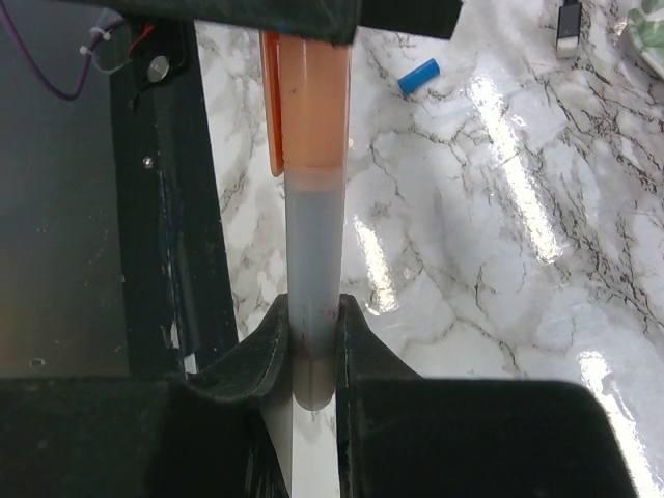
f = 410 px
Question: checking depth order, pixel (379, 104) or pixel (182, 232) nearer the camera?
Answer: pixel (379, 104)

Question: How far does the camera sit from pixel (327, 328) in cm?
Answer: 11.1 cm

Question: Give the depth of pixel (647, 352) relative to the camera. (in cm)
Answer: 22.1 cm

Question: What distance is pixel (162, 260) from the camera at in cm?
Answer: 37.8 cm

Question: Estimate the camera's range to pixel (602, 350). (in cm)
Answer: 23.0 cm

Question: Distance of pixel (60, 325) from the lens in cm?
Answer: 42.3 cm

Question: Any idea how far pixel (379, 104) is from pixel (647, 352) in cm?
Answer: 23.8 cm

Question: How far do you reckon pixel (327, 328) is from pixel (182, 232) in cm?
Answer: 30.1 cm

